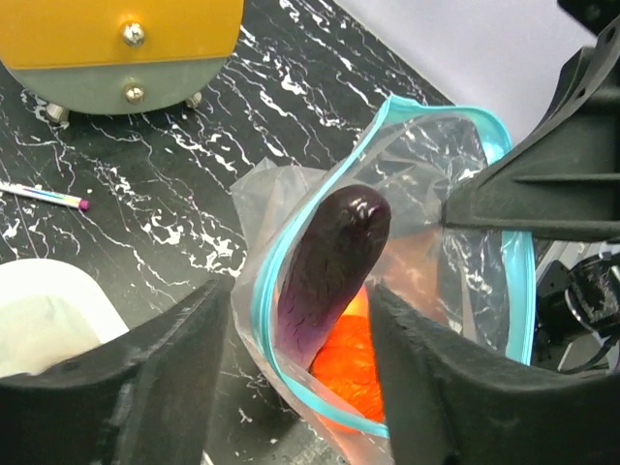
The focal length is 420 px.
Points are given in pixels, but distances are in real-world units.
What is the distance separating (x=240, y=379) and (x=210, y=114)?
1.090ft

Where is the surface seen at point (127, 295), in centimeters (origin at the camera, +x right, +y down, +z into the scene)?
(-17.6, 6.1, 39.8)

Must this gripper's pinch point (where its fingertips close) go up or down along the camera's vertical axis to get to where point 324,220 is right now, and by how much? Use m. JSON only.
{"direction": "up", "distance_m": 0.026}

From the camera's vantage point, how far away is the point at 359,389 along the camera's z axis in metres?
0.264

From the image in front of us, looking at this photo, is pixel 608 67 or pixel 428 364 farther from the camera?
pixel 608 67

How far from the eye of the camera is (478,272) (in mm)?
207

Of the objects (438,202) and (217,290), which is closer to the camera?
(217,290)

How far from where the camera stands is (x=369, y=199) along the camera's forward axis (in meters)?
0.188

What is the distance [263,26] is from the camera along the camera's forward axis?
2.177ft

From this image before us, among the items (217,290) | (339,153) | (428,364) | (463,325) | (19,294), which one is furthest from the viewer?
(339,153)

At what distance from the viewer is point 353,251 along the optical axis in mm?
194

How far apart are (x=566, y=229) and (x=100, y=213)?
41.2 centimetres

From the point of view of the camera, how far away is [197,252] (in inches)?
17.42

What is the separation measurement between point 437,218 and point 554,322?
40.2 cm

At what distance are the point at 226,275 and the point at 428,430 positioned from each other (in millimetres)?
379

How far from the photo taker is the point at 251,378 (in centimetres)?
39.7

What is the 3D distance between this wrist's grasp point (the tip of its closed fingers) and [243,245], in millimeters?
323

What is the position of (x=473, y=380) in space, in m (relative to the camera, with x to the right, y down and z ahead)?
(0.025, 0.022, 0.063)

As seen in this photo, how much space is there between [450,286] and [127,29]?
1.167ft

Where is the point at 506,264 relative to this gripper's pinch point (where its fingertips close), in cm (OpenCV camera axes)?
(9.9, -0.5, 5.2)

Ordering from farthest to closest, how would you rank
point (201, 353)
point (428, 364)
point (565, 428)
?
point (201, 353)
point (428, 364)
point (565, 428)

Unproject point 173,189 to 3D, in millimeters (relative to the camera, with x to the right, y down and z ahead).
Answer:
(-154, -49, 471)

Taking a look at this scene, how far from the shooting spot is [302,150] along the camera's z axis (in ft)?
1.835

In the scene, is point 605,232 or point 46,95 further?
point 46,95

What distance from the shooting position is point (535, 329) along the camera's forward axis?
526 mm

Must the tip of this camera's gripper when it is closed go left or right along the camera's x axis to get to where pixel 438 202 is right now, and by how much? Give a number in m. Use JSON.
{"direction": "right", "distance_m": 0.067}

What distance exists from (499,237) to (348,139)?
0.417m
